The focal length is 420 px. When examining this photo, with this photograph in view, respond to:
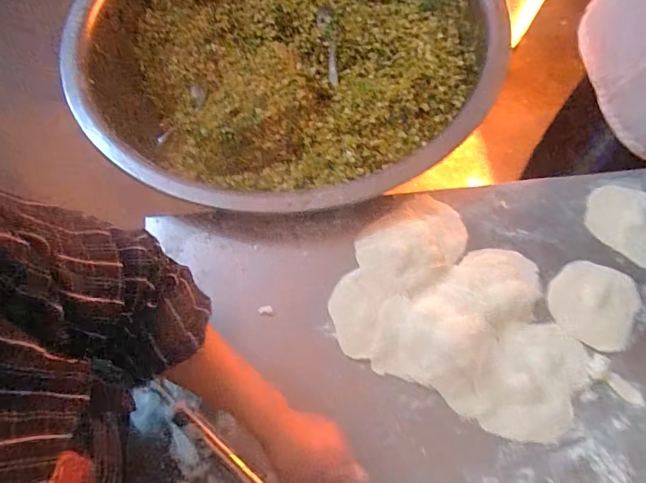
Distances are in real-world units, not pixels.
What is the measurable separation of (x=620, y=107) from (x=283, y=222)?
0.572 metres

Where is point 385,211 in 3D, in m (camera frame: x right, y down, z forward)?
(0.089, -0.043, 0.608)

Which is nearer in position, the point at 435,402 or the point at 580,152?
the point at 435,402

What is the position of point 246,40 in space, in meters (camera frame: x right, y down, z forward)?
(-0.159, -0.414, 0.862)

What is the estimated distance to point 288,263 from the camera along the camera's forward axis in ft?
1.908

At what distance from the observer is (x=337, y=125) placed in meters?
0.694

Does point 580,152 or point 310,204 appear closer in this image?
point 310,204

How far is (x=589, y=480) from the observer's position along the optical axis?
0.470 meters

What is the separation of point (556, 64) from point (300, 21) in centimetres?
125.2

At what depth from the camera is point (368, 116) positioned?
689 mm

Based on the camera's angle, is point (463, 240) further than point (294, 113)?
No

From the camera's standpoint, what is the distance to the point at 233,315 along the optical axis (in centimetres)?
54.4

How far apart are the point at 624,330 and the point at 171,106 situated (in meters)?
0.834

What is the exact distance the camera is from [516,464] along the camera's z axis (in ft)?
1.568

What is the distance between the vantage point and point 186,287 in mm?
401

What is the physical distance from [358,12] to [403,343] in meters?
0.731

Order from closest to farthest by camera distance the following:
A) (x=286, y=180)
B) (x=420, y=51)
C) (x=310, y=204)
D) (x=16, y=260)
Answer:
(x=16, y=260) < (x=310, y=204) < (x=286, y=180) < (x=420, y=51)

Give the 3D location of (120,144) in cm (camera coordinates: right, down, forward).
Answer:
(-30.9, -14.8, 63.3)

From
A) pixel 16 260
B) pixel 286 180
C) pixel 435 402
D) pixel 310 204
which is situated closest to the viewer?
pixel 16 260

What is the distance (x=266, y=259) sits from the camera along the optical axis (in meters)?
0.585

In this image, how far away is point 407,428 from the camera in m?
0.495

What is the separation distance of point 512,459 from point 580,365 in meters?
0.140

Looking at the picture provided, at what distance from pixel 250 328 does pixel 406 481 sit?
0.253m
